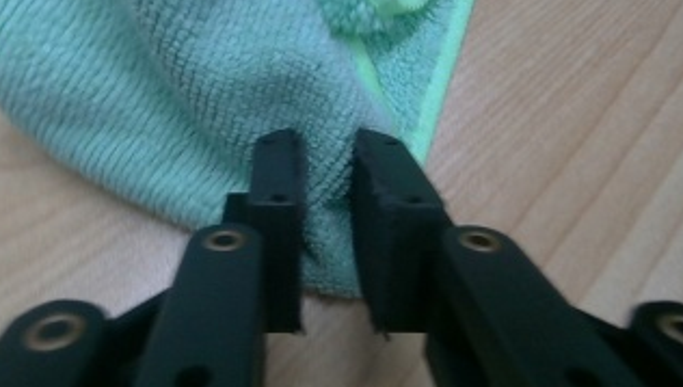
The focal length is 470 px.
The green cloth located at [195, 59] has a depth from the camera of 3.9 inches.
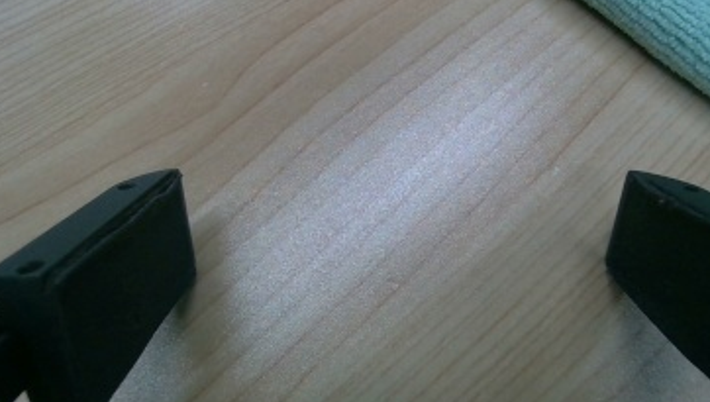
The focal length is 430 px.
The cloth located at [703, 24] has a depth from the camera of 4.2 inches.
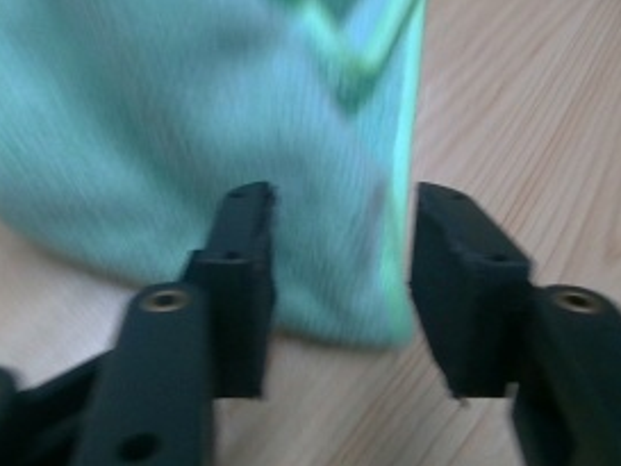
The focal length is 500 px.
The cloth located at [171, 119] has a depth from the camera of 4.7 inches.
